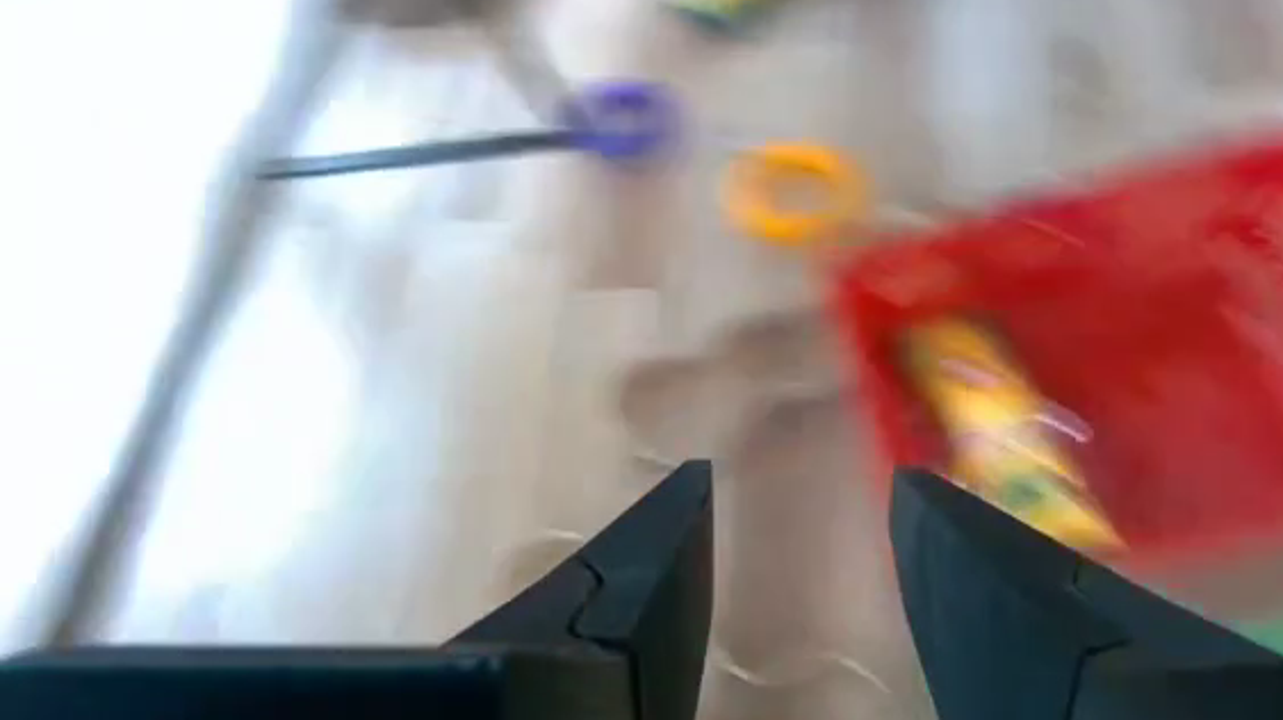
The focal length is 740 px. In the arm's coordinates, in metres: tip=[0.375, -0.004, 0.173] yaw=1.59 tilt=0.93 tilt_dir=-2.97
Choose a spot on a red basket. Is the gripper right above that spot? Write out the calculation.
Red basket: at (1208, 304)
Spot straight below the gripper: (866, 689)
Error right in the image ≈ 0.132 m
Error up in the image ≈ 0.118 m
Image right, in the arm's axes = (cos(yaw), sin(yaw)) = (cos(1.59), sin(1.59)) = (-0.019, 1.000)
Image up, in the arm's axes = (-sin(yaw), cos(yaw)) = (-1.000, -0.019)
Move = error right * image right + error up * image up = 0.132 * (-0.019, 1.000) + 0.118 * (-1.000, -0.019) = (-0.121, 0.130) m
New position = tip + move = (0.375, -0.004) + (-0.121, 0.130) = (0.254, 0.126) m
Distance to move = sqrt((-0.121)^2 + 0.130^2) = 0.178 m
Lined up (within 0.02 m)? 0.178 >= 0.02, so no
